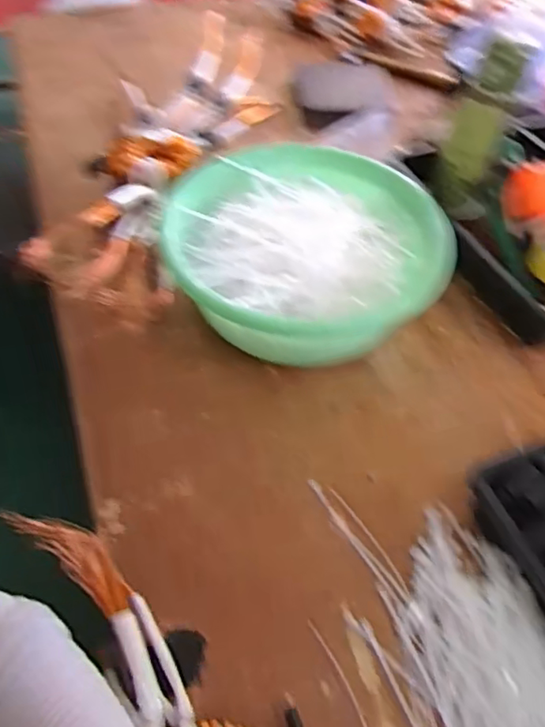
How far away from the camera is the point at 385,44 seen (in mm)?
1151

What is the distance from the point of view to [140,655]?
17.18 inches

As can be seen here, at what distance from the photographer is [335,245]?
65.7 centimetres

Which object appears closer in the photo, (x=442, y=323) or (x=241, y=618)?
(x=241, y=618)

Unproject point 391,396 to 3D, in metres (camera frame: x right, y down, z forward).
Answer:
(0.132, 0.036, 0.646)

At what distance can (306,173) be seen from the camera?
2.403ft

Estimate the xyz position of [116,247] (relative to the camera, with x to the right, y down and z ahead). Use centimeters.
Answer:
(-18.8, -13.9, 70.1)

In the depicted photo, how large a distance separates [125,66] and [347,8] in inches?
17.83

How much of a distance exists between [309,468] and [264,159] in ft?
1.311

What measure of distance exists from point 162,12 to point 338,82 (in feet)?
1.512

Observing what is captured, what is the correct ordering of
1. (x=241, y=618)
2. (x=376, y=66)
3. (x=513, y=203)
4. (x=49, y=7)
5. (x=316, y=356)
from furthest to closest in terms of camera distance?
1. (x=49, y=7)
2. (x=376, y=66)
3. (x=513, y=203)
4. (x=316, y=356)
5. (x=241, y=618)

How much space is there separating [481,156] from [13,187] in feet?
5.728

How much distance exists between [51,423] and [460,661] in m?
0.947

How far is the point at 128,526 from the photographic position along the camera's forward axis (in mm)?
539

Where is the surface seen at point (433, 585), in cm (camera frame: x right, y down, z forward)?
(13.9, 19.1, 50.4)

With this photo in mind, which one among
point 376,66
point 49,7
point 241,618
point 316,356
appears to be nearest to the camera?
point 241,618

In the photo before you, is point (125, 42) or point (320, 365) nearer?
point (320, 365)

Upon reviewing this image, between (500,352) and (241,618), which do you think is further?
(500,352)

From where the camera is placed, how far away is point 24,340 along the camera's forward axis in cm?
116.5

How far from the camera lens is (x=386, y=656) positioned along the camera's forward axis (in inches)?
19.16

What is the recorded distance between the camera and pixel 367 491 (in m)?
0.575

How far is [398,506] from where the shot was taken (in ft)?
1.858

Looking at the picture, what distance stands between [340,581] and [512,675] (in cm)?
15.1
